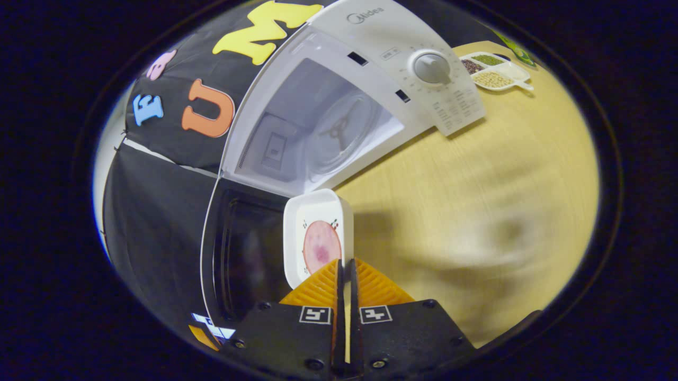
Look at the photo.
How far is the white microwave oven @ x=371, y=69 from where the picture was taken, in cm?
About 12.8 cm
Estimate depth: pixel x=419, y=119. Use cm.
About 19.6 cm
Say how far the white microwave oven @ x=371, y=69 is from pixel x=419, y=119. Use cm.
About 10.9 cm
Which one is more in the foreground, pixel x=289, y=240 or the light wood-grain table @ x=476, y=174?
The light wood-grain table @ x=476, y=174
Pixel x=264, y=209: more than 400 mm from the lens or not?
No
